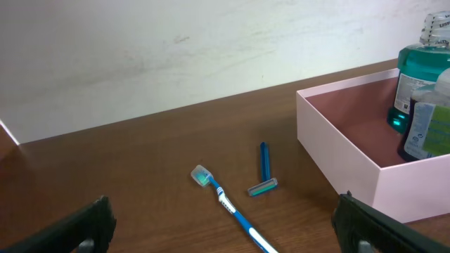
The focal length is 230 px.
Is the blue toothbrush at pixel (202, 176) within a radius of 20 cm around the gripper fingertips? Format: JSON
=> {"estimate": false}
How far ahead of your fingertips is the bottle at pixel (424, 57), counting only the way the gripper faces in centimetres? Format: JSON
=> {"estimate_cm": 23.2}
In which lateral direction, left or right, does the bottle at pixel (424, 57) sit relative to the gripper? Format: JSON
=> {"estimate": "right"}
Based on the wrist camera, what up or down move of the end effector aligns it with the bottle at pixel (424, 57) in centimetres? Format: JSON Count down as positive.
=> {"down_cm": -2.5}
